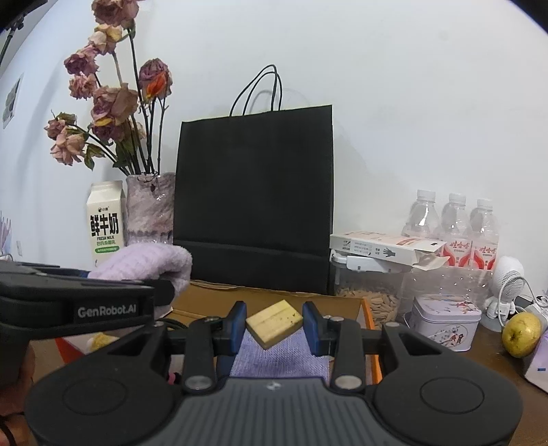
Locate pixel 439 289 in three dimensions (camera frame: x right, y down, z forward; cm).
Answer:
(27.5, 7.1, 35.6)

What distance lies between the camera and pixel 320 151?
1.001ft

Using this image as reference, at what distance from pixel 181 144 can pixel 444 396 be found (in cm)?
43.4

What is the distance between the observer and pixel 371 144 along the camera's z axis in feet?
1.291

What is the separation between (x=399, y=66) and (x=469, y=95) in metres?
0.148

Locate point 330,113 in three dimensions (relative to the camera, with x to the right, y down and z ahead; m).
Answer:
(0.071, -0.172, 0.288)

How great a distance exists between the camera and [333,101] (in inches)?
15.49

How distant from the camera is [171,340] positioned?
0.086 meters

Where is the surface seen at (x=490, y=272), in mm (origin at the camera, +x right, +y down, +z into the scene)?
(377, 45, 323)

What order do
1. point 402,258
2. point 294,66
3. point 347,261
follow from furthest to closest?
point 294,66
point 347,261
point 402,258

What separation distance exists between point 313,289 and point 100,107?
43.4cm

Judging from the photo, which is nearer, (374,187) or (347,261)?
(347,261)

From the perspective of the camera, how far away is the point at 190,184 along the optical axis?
0.379m

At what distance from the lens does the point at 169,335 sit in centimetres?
8.8

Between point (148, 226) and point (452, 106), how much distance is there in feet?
1.944

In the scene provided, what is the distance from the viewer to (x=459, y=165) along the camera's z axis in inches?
13.80

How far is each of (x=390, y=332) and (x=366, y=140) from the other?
39.8 centimetres

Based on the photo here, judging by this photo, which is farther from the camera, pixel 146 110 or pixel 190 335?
pixel 146 110

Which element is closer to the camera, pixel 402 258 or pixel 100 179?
pixel 402 258

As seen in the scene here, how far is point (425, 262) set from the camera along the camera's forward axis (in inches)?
10.90

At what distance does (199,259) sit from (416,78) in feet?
1.660

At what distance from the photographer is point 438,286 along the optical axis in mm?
357

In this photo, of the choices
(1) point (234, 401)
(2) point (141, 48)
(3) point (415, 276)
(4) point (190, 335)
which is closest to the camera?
(1) point (234, 401)
